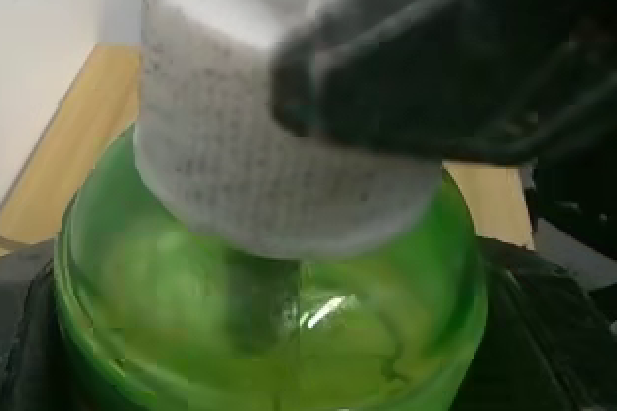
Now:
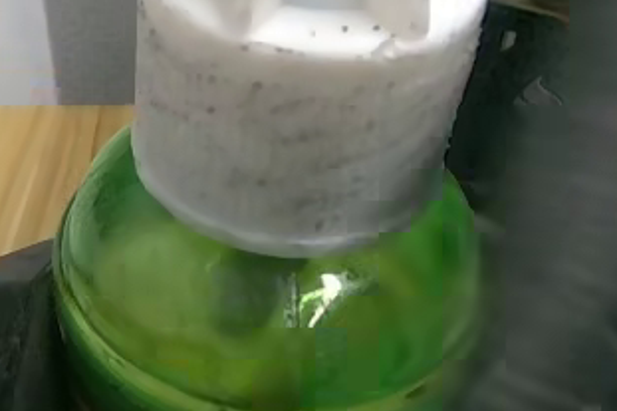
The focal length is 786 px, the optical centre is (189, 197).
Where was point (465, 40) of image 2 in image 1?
moved
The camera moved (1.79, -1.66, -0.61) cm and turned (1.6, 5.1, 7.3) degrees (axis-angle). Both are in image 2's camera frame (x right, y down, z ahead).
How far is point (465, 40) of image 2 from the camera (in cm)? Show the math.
Same point in image 1: it moved, so can't triangulate
Depth ≈ 5.6 cm
